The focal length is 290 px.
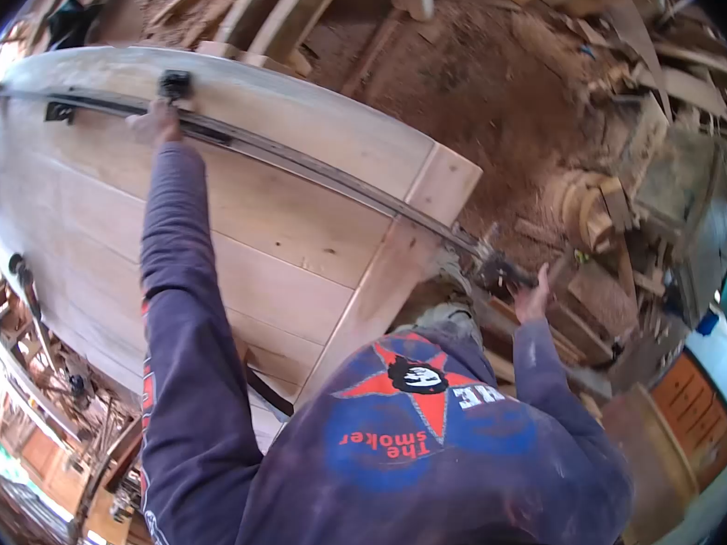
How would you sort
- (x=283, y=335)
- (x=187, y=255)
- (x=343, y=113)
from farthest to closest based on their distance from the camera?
(x=283, y=335), (x=343, y=113), (x=187, y=255)

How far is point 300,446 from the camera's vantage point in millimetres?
205

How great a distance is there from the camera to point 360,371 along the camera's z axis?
335mm

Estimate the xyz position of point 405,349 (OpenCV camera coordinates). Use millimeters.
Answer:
(62, 113, 407)

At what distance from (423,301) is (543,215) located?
999mm

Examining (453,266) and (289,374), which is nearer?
(289,374)

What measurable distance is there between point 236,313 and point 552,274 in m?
1.449

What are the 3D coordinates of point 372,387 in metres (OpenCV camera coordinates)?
(0.010, 0.128, 0.301)

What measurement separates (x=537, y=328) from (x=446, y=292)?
0.218 m

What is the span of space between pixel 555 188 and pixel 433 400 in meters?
1.336

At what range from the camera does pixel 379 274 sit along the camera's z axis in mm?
522

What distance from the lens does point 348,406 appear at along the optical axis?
26.8 cm

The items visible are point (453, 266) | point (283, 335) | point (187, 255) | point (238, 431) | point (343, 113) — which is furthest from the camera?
point (453, 266)

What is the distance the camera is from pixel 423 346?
41.7 centimetres

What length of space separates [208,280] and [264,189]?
0.248m

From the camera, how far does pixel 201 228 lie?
29.3 cm

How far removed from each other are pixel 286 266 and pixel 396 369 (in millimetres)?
282

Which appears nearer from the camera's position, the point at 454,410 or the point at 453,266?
the point at 454,410

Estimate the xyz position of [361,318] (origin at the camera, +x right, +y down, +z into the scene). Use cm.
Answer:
(-0.4, 9.2, 56.2)

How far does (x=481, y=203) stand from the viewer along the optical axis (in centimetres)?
124.2

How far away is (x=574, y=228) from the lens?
101.4 cm

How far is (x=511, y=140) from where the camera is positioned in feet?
3.719

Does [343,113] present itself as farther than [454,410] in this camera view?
Yes
